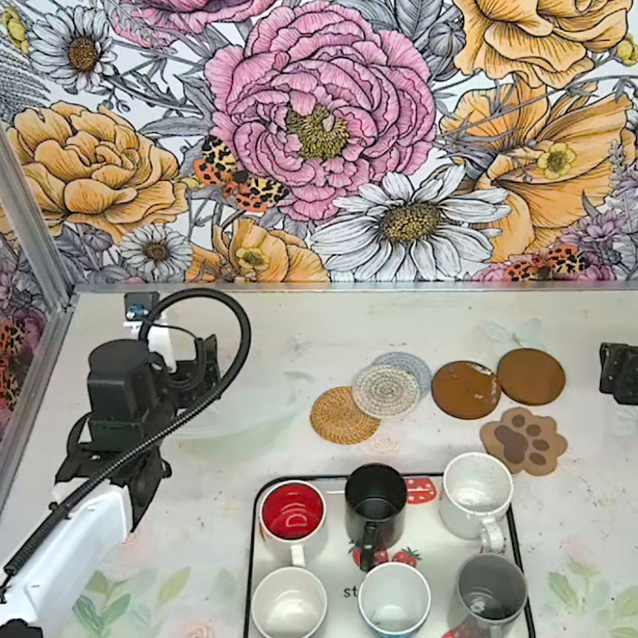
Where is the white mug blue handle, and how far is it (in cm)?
(395, 603), 85.8 cm
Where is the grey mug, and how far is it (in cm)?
(491, 588), 85.2 cm
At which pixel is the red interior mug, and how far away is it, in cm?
(293, 511), 93.2 cm
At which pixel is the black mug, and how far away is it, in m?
(376, 495), 0.921 m
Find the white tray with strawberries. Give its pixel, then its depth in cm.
(311, 603), 85.4 cm
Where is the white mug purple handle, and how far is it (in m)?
(290, 604), 0.860 m
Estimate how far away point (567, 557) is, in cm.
92.1
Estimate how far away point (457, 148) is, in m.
1.07
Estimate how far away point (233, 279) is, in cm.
128.7
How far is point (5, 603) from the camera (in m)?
0.46
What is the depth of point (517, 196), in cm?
114.4
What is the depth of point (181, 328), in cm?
70.2
